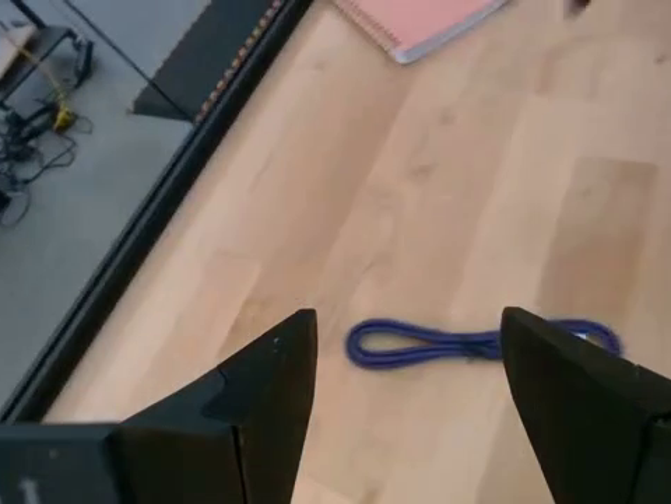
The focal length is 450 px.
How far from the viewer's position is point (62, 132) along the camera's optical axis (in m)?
2.203

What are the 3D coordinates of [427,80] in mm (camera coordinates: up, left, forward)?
(141, -76, 371)

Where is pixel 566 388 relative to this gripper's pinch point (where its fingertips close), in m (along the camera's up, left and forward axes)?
(-0.003, -0.021, -0.035)

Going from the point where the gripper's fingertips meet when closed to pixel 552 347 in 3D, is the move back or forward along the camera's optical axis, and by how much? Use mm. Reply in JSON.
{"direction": "back", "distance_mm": 30}

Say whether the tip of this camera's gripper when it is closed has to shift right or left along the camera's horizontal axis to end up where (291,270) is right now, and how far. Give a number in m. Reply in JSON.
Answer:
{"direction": "left", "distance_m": 0.048}

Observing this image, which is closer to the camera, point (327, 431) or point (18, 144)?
point (327, 431)

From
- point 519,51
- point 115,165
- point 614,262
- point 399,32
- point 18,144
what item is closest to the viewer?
point 614,262

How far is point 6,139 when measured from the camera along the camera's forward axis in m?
2.201

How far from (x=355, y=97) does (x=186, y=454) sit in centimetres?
37.7

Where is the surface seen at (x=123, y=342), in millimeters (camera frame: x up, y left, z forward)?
(-68, 158, 349)

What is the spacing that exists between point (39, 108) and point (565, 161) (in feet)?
8.615

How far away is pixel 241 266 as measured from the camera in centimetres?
34.4

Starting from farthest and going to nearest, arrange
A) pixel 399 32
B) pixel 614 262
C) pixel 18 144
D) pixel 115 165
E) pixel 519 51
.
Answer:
pixel 18 144 → pixel 115 165 → pixel 399 32 → pixel 519 51 → pixel 614 262

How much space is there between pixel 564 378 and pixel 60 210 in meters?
2.174

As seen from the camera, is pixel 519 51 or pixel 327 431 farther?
pixel 519 51

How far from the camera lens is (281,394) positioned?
3.10 inches

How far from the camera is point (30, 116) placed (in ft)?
7.407

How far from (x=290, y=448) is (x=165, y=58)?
2.469 metres

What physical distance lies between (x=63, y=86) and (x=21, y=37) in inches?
16.48

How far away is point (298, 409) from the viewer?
0.292ft

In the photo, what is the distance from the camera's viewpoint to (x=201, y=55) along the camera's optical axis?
2119 mm

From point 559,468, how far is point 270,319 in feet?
0.824

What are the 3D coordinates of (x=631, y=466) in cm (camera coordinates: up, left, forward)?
(-2.9, -4.0, 5.8)

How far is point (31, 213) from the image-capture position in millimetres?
1965

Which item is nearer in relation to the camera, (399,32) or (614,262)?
(614,262)

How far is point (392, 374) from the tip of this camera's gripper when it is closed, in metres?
0.166

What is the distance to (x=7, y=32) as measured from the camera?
8.200ft
